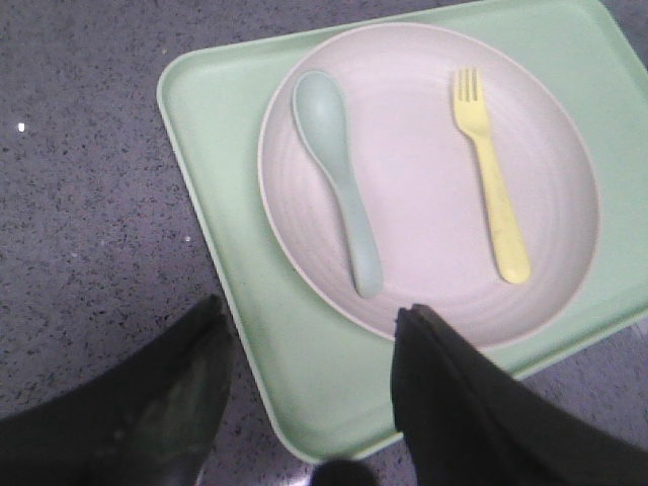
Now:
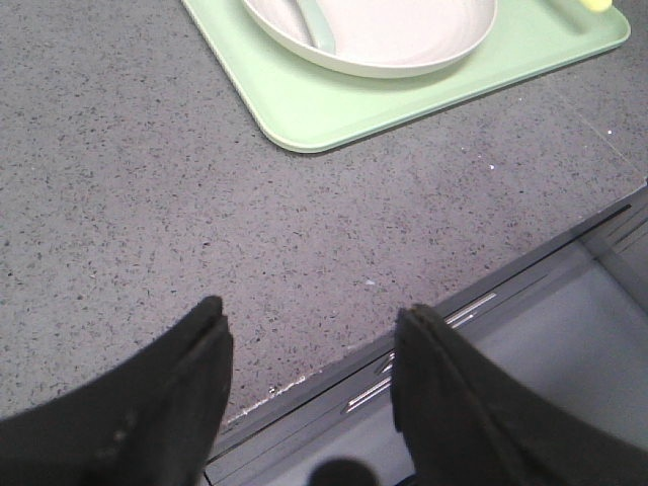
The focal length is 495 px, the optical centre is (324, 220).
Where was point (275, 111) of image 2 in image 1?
[292, 386]
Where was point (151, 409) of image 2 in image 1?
on the gripper
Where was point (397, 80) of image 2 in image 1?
hidden
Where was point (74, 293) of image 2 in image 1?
out of view
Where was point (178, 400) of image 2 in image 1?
on the gripper
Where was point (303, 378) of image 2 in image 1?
out of view
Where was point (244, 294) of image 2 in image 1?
out of view
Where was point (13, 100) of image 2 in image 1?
out of view
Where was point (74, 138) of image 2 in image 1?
hidden
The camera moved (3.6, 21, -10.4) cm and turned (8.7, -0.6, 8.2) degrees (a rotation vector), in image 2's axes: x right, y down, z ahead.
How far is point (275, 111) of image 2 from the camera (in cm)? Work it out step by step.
In image 1: (292, 386)
Lens distortion: small
Corrected for the turn = (292, 386) rotated by (-8.7, 0.6, -8.2) degrees = (326, 477)
Disparity in y = 477 - 111 = 366 px
Pixels from centre = 477 - 220 = 257 px
Depth = (focal length * move down - pixels from centre * move ahead) / disparity = (495 * 21 - 257 * (-10.4)) / 366 = (10395 - (-2672.8)) / 366 = 13067.8 / 366 = 35.7 cm
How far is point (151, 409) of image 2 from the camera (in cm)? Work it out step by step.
In image 1: it moves with the camera, so can't triangulate
Depth: about 7.3 cm
